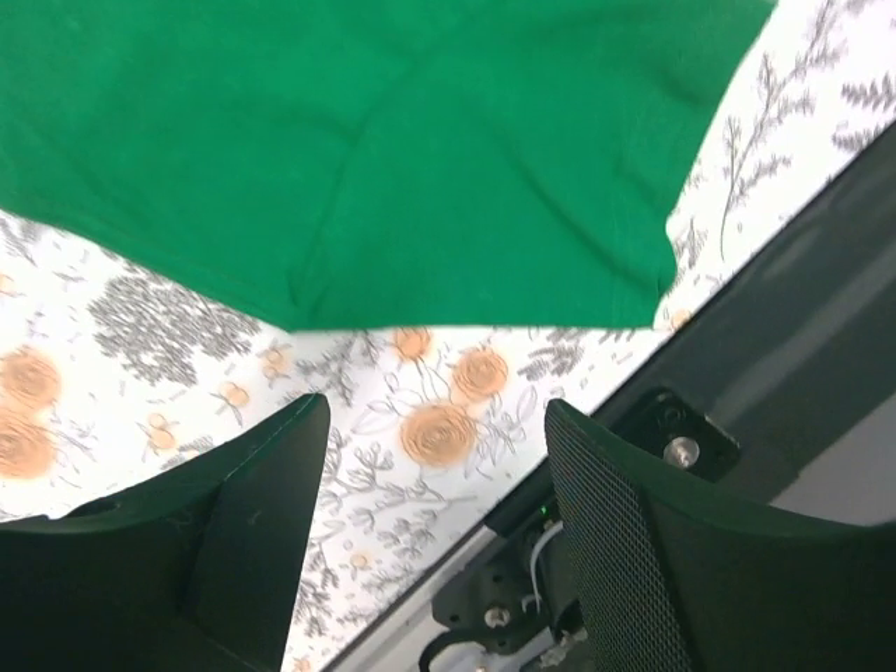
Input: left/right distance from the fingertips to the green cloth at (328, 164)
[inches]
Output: Probably 1.8 in left.
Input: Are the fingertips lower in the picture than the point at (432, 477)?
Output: No.
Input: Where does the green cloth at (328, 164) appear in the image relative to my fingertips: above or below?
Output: In the image, the green cloth at (328, 164) is above the fingertips.
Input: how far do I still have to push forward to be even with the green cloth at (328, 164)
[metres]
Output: Close to 0.122 m.
